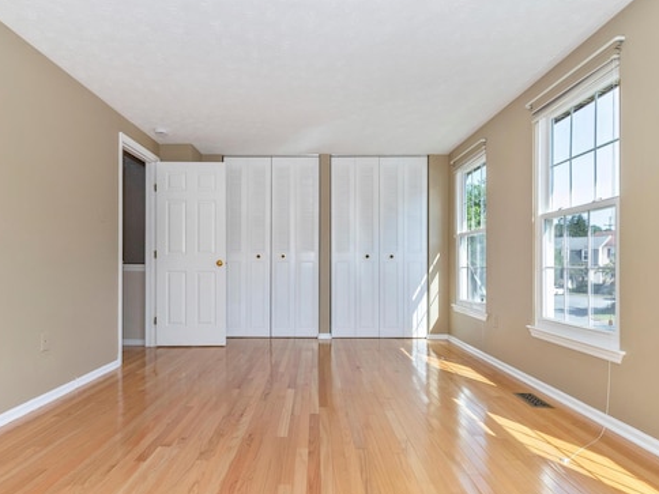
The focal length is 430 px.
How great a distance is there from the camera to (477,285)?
15.9ft

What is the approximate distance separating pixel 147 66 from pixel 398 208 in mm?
3472

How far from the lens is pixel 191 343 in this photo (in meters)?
4.83

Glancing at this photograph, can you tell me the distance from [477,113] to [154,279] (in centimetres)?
379

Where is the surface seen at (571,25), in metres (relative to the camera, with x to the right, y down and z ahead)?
(1.41, -1.29, 2.67)

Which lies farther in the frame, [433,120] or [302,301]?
[302,301]

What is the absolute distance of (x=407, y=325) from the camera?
5595mm

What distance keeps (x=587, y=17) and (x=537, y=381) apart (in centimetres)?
242

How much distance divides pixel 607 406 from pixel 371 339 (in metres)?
3.14

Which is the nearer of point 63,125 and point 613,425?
point 613,425

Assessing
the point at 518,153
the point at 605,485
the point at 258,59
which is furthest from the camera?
the point at 518,153

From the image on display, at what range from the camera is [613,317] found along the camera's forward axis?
8.54 feet

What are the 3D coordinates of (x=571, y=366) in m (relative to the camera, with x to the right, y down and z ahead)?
(1.58, 0.79, 2.92)

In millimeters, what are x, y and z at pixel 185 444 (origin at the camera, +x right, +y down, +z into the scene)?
(-742, 1018, 2164)

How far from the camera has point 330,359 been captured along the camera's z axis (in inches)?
170

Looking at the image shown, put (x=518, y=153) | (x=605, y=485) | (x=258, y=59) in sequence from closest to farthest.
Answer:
(x=605, y=485), (x=258, y=59), (x=518, y=153)

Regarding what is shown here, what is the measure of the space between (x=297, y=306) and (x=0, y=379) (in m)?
3.50

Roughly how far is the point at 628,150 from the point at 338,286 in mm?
3631

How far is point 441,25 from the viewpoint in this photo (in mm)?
2618

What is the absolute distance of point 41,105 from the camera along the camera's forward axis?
2836 mm

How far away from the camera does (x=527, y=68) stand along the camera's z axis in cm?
322

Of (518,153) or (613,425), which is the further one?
(518,153)

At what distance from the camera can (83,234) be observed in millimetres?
3335
